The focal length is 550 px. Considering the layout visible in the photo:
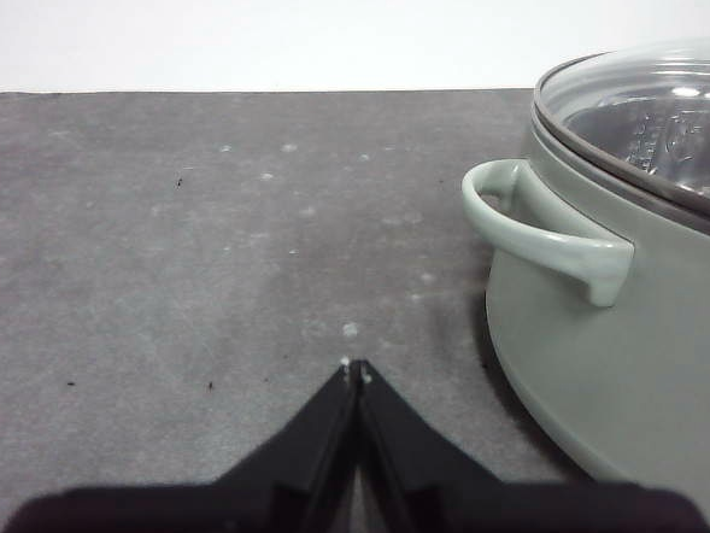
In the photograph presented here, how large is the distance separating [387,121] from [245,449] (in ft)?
1.510

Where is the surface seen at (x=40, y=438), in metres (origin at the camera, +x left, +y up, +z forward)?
(0.149, -0.081, 0.260)

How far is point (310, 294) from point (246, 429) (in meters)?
0.111

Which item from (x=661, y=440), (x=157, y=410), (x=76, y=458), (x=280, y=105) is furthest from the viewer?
(x=280, y=105)

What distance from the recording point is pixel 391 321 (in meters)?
0.332

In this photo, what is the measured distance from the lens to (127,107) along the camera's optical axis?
666 mm

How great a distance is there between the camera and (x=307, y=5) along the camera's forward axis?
675mm

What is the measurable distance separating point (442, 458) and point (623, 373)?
129mm

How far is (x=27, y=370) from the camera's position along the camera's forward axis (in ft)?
0.974

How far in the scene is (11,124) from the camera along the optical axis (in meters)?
0.618

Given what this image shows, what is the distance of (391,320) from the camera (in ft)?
1.094

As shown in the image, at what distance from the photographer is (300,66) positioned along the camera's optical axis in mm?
714

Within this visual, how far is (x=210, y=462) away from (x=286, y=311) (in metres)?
0.111

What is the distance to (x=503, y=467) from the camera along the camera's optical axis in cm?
24.8

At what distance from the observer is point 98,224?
0.429 m

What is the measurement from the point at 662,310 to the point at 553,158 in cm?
6.7

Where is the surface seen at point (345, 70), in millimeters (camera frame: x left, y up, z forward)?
(13, 257, 719)

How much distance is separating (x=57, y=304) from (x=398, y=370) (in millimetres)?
218

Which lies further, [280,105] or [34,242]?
[280,105]

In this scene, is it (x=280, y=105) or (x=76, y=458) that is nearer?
(x=76, y=458)

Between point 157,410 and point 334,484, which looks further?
point 157,410

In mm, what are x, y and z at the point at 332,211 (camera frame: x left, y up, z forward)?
(19, 45, 448)

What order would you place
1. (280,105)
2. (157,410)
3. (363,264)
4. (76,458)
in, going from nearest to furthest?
(76,458)
(157,410)
(363,264)
(280,105)
